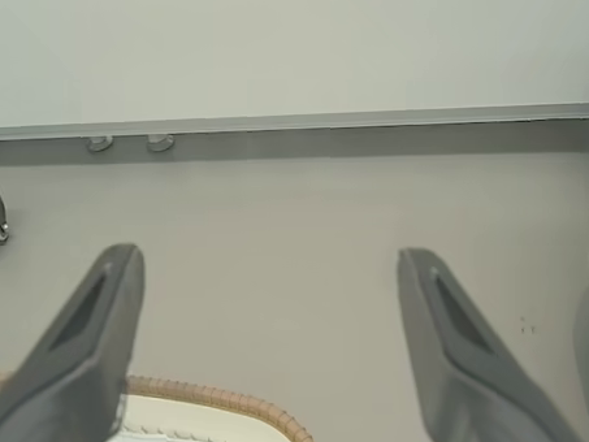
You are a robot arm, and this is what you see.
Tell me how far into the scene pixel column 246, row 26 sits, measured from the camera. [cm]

approximately 68.7 centimeters

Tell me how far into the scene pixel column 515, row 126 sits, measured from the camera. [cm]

approximately 83.0 centimeters

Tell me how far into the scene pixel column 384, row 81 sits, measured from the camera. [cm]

approximately 72.3 centimeters

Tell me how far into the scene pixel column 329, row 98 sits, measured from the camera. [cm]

approximately 74.3 centimeters

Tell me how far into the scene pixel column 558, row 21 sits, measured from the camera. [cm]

approximately 65.8 centimeters

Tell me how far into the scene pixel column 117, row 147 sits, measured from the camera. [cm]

approximately 89.4 centimeters

